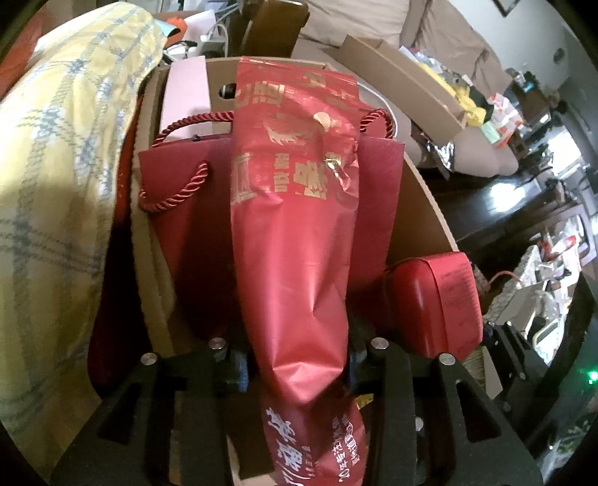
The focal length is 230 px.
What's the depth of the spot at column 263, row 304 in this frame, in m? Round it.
0.07 meters
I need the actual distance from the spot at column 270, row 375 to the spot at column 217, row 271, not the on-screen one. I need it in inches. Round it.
3 inches
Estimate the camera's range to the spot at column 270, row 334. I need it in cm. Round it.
7 centimeters
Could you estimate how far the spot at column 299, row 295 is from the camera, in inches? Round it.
3 inches
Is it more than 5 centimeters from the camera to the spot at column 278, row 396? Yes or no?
yes
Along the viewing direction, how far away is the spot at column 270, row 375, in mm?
66 millimeters
